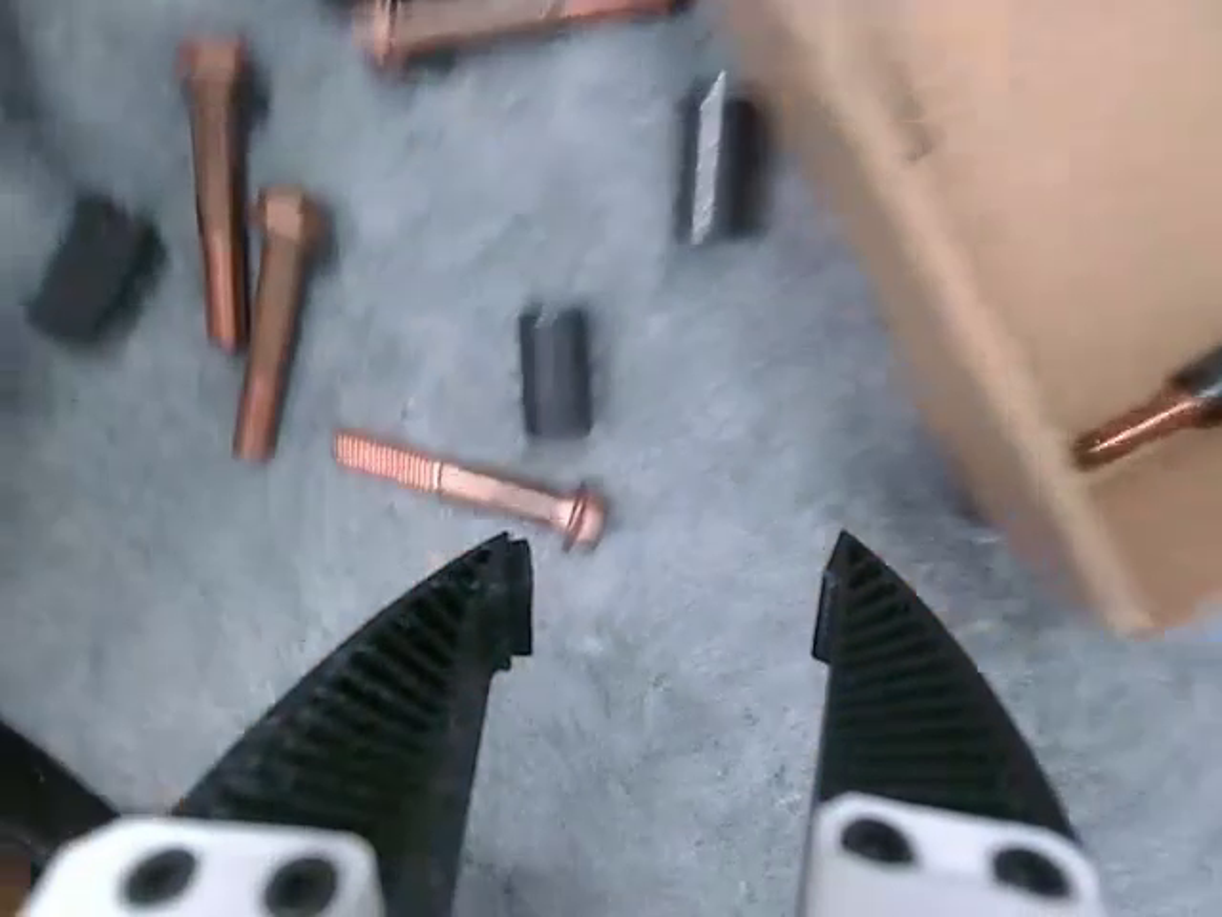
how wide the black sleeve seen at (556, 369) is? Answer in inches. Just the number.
0.7
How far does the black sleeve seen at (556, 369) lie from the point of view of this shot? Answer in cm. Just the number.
22.3
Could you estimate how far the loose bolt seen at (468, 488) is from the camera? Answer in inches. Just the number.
9.2
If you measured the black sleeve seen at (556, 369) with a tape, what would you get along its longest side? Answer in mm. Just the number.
34
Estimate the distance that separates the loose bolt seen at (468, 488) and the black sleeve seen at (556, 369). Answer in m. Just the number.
0.041
